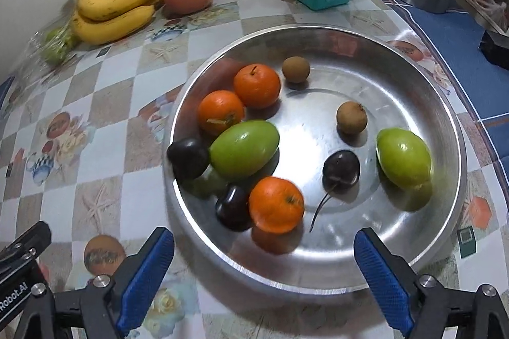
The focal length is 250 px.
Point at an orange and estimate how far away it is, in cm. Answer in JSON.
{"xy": [257, 83], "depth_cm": 19.0}
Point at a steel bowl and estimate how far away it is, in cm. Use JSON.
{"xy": [302, 265], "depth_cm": 15.3}
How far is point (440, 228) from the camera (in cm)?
12.8
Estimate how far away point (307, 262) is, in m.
0.157
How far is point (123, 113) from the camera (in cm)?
23.3
